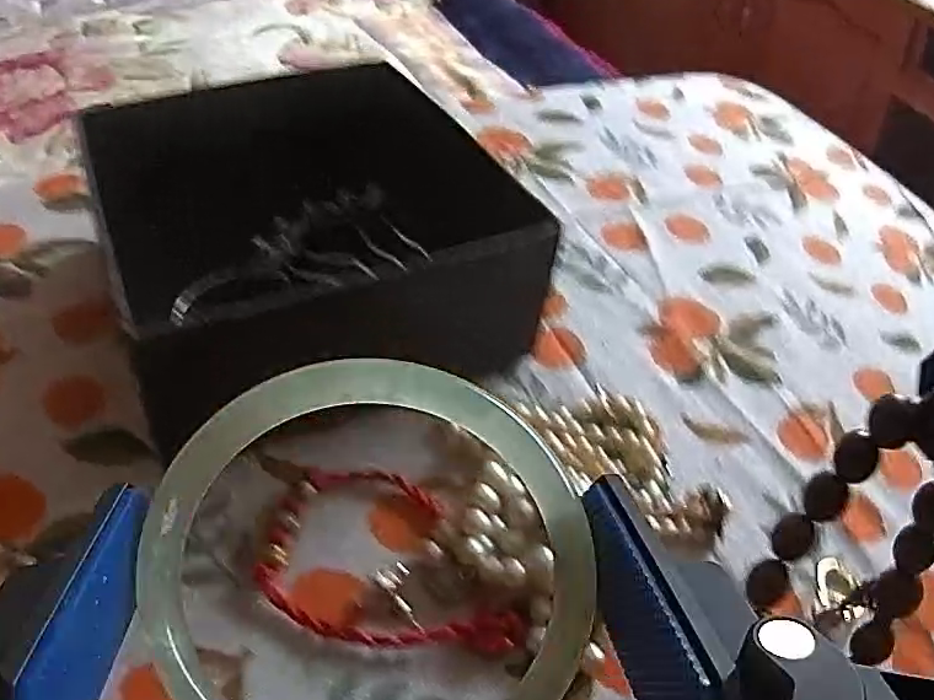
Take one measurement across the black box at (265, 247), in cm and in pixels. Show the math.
Real size: about 14.4 cm
Endpoints: (111, 288), (516, 182)
Size in pixels = sqrt((516 - 111)^2 + (288 - 182)^2) = 419 px
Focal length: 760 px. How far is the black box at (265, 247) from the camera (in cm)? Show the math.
Depth = focal length * real size / size in pixels = 760 * 14.4 / 419 = 26.1 cm
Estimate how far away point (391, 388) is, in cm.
12.2
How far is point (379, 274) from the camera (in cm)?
19.5
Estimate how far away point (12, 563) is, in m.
0.18
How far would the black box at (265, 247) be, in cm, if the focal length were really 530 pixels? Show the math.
Depth = focal length * real size / size in pixels = 530 * 14.4 / 419 = 18.2 cm
